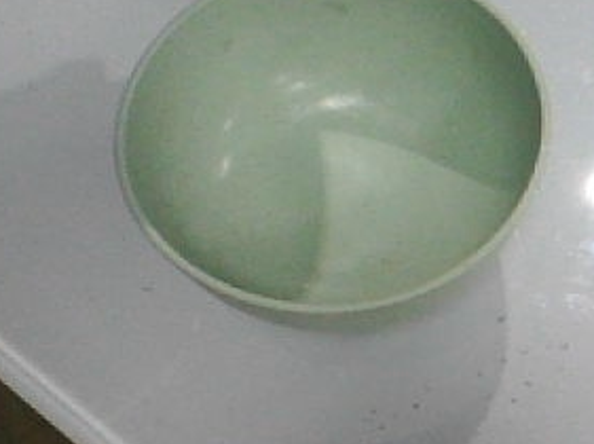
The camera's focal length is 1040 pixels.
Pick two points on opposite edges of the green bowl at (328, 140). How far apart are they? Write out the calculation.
Real size ~ 12.8 cm
Opposite edges: (119, 135), (540, 135)
Apparent size = 540 - 119 = 421 px
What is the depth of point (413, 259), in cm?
35.5
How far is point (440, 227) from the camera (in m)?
0.360
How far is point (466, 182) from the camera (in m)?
0.362
